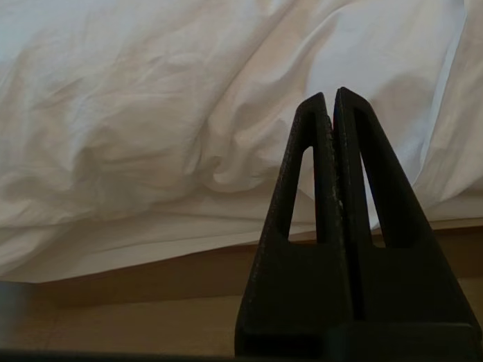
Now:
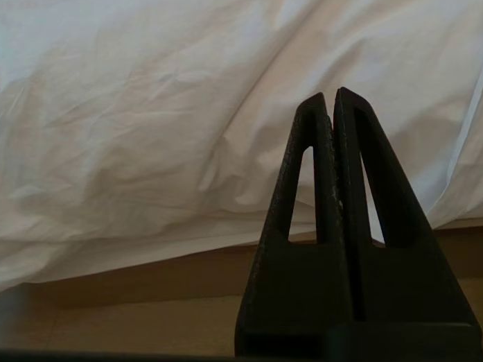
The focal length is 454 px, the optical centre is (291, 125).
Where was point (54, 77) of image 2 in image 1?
[41, 60]
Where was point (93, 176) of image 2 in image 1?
[80, 160]
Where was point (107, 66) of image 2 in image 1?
[94, 49]
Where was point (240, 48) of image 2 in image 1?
[228, 30]
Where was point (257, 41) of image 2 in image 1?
[245, 24]
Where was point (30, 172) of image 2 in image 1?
[16, 157]
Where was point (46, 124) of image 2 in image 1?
[32, 107]
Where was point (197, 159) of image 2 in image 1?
[185, 143]
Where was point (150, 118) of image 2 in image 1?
[137, 101]
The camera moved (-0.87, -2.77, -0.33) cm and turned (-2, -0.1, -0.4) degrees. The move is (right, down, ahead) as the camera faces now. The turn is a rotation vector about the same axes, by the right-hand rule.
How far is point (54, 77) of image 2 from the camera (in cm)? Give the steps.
In image 1: (41, 60)
Lens distortion: small
Corrected for the turn = (41, 60) rotated by (2, 0.1, 0.4) degrees = (41, 42)
Parallax in y = 42 - 77 = -35 px
Pixels from centre = 42 - 125 = -83 px
Depth = (focal length * move down - pixels from centre * move ahead) / parallax = (454 * (-2.77) - (-83) * (-0.33)) / (-35) = (-1257.58 - 27.39) / (-35) = -1284.97 / (-35) = 36.7 cm
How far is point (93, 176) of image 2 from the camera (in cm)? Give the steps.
In image 1: (80, 160)
Lens distortion: small
Corrected for the turn = (80, 160) rotated by (2, 0.1, 0.4) degrees = (81, 143)
Parallax in y = 143 - 176 = -33 px
Pixels from centre = 143 - 125 = 18 px
Depth = (focal length * move down - pixels from centre * move ahead) / parallax = (454 * (-2.77) - 18 * (-0.33)) / (-33) = (-1257.58 - (-5.94)) / (-33) = -1251.64 / (-33) = 37.9 cm
